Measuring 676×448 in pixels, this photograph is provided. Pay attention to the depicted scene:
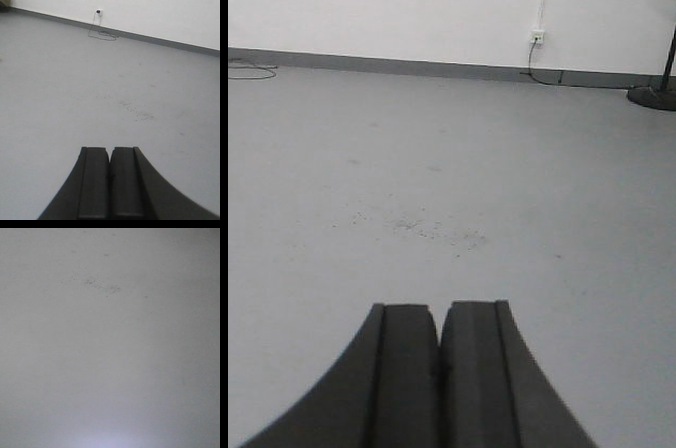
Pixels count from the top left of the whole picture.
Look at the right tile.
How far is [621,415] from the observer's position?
1236mm

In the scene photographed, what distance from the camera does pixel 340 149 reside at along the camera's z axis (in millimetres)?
2426

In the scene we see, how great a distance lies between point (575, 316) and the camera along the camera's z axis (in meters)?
1.523

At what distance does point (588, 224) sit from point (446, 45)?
78.82 inches

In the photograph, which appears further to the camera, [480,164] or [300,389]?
[480,164]

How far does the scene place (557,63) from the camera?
3548mm

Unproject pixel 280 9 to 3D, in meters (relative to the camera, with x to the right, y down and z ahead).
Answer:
(-1.117, -1.397, 3.375)

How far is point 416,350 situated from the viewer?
121 mm

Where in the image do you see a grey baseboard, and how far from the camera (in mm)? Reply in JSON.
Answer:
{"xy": [376, 65], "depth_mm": 3556}

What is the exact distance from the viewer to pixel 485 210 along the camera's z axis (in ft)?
6.623

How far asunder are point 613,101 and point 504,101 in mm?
700

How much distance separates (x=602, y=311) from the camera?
1551mm

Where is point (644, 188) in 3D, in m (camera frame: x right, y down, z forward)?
(0.820, -0.155, 2.285)

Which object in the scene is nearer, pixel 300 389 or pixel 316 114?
pixel 300 389

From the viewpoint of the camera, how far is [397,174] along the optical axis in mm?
2239

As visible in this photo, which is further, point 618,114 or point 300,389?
point 618,114

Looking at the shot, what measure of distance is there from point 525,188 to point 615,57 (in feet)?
5.896

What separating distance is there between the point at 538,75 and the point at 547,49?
178 millimetres
